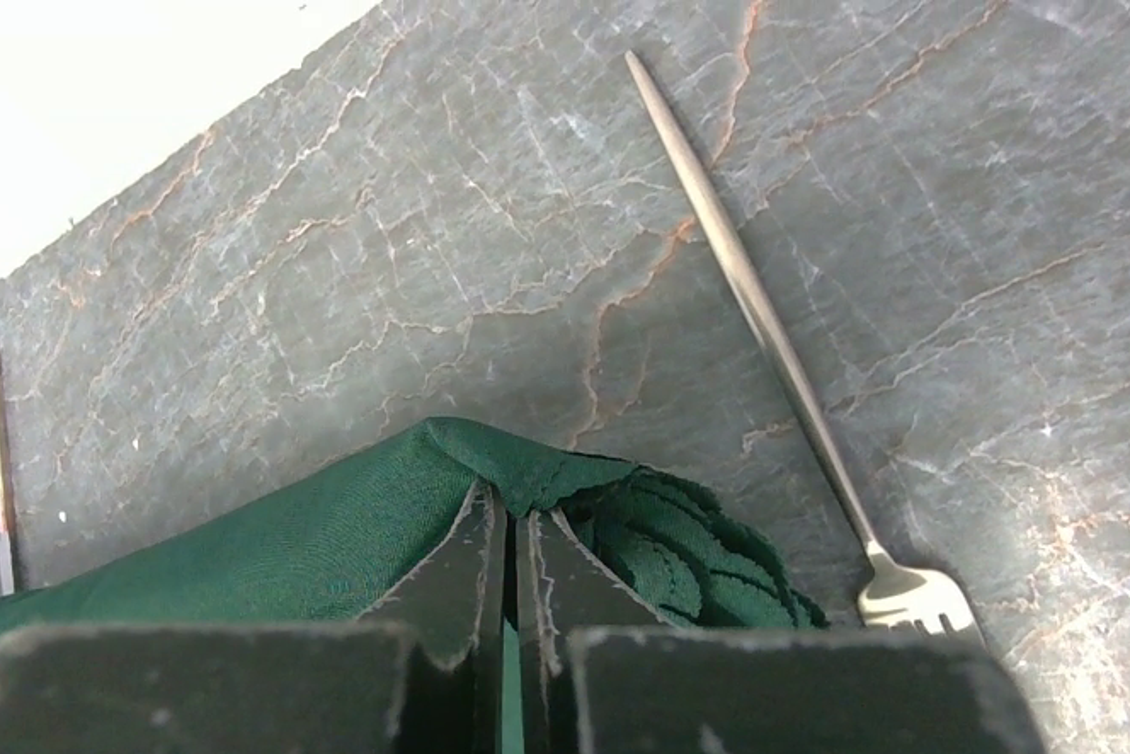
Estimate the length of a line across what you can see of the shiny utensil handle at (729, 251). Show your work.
True size ≈ 16.2 cm
Endpoints: (632, 53), (877, 552)
Size in the image = √((877 - 632)² + (552 - 53)²) = 556 px
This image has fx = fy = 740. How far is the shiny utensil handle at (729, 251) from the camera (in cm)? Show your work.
Distance from the camera = focal length × true size / size in the image = 740 × 16.2 / 556 = 21.6 cm
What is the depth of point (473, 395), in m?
0.270
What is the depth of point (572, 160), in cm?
23.9
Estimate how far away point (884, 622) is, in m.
0.202
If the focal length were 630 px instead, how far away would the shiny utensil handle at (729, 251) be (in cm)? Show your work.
Distance from the camera = focal length × true size / size in the image = 630 × 16.2 / 556 = 18.4 cm
